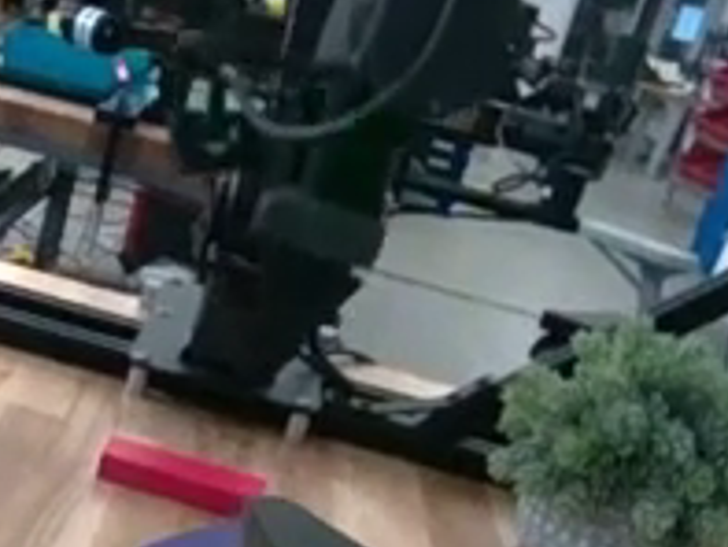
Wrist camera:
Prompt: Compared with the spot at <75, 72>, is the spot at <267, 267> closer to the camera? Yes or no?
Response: Yes

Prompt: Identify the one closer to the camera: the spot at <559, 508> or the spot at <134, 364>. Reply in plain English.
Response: Pretty sure it's the spot at <559, 508>.

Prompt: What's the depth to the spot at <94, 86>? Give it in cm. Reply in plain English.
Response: Approximately 185.3 cm.

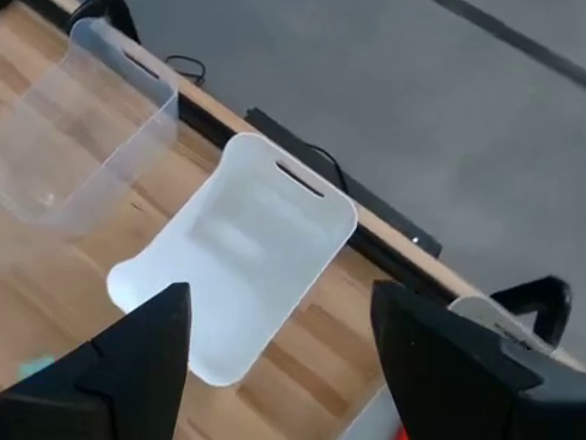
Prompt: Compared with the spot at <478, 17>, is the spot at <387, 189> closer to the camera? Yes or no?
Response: Yes

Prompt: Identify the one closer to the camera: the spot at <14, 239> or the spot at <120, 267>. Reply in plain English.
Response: Pretty sure it's the spot at <120, 267>.

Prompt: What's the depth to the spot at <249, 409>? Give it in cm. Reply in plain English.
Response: Approximately 41.3 cm.

